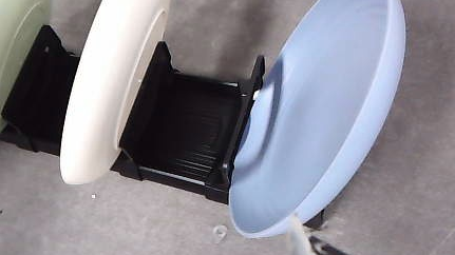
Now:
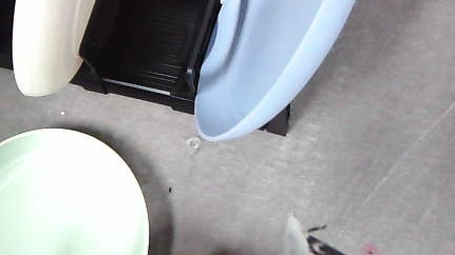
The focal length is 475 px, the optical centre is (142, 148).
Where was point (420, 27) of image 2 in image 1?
[442, 127]
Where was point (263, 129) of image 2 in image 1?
hidden
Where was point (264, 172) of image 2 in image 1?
out of view
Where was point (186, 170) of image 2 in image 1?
out of view
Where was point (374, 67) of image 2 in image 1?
[398, 164]
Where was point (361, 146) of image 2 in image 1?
[388, 243]
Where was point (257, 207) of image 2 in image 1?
out of view
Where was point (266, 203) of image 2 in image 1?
out of view
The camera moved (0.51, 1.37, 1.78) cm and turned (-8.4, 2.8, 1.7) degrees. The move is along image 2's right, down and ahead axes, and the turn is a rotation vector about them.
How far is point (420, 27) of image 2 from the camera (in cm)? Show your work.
Same point in image 1: (442, 127)
Lens distortion: small
Without the rotation = (442, 127) rotated by (8.4, -2.8, -1.7) degrees = (414, 49)
Disparity in y = 49 - 27 = 22 px
Pixels from centre = 49 - 148 = -99 px
Depth = (focal length * move down - pixels from centre * move ahead) / disparity = (475 * 1.37 - (-99) * 1.78) / 22 = (650.75 - (-176.22)) / 22 = 826.97 / 22 = 37.6 cm
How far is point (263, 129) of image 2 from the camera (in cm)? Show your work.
Same point in image 1: hidden, so can't triangulate
Depth: about 39.1 cm
